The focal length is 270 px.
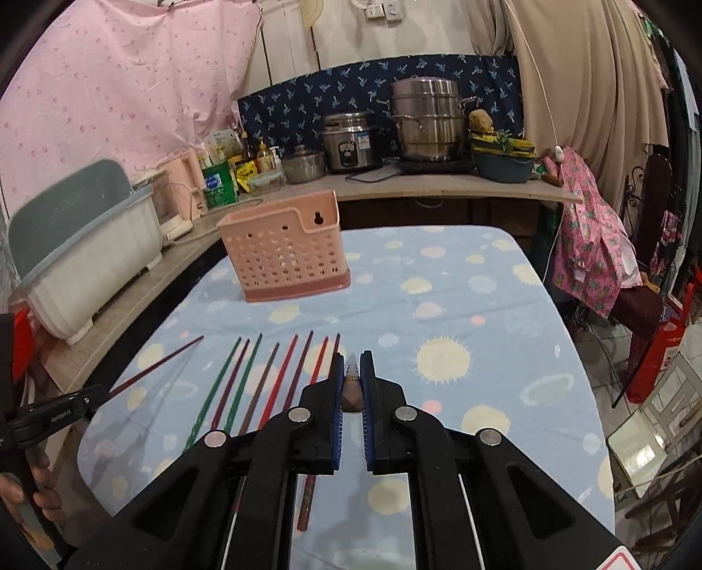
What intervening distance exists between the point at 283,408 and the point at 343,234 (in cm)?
43.6

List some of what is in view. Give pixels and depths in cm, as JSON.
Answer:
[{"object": "empty pink perforated utensil basket", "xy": [285, 254], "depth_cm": 39.6}, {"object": "rice cooker", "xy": [348, 140], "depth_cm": 94.1}]

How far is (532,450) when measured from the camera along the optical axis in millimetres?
175

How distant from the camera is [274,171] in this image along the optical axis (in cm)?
104.5

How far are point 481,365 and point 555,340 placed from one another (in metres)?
0.111

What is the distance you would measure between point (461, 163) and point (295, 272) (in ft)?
2.536

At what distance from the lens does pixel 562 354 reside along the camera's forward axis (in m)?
0.246

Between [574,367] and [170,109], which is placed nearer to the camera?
[574,367]

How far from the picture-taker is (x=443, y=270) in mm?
427

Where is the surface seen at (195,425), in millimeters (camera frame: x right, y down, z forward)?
(-186, 155, 254)

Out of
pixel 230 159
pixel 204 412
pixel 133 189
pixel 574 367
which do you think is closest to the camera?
pixel 574 367

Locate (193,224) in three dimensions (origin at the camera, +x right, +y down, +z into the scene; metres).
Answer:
(-0.516, -0.227, 0.753)

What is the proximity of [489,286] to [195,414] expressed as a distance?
43.9 centimetres

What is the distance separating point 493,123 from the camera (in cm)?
91.4

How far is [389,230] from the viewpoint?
23.37 inches

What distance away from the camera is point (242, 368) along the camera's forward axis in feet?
1.061

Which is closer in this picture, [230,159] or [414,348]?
[414,348]

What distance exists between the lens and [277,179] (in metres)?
0.972
